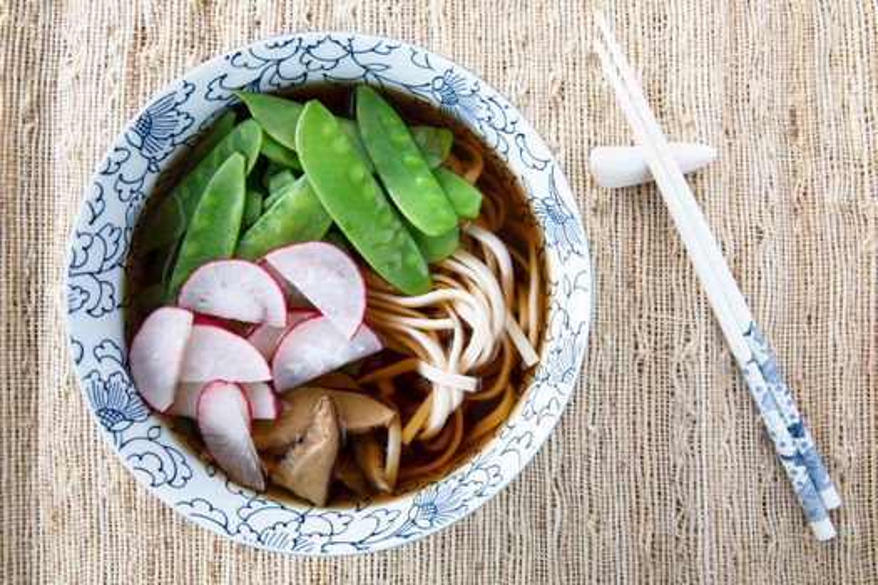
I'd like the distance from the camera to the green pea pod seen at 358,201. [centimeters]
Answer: 48.5 cm.
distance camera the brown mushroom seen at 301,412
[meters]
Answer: 0.503 m.
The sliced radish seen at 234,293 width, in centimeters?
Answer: 2.1 cm.
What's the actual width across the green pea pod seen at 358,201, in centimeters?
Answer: 2.0 cm.
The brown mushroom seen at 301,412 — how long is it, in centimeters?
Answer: 5.3 cm.
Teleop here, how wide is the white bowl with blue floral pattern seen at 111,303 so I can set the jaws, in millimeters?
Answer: 184 mm.
